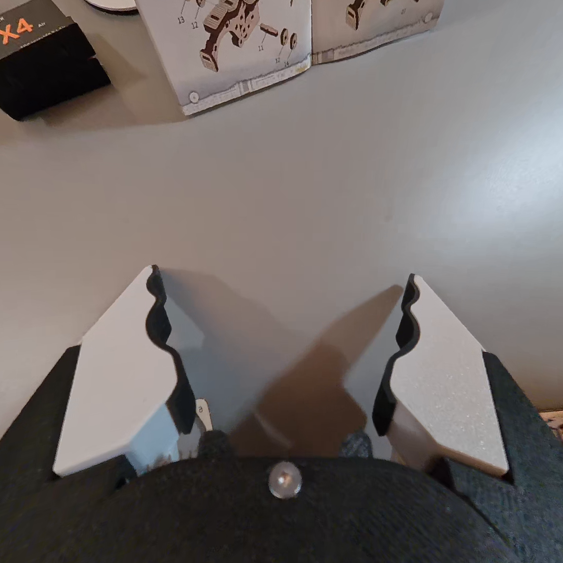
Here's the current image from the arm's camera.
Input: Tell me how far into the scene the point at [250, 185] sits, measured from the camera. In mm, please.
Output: 158 mm
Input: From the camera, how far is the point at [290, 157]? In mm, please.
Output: 163 mm
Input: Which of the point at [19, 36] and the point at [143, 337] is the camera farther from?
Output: The point at [19, 36]
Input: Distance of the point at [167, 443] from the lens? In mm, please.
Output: 66 mm
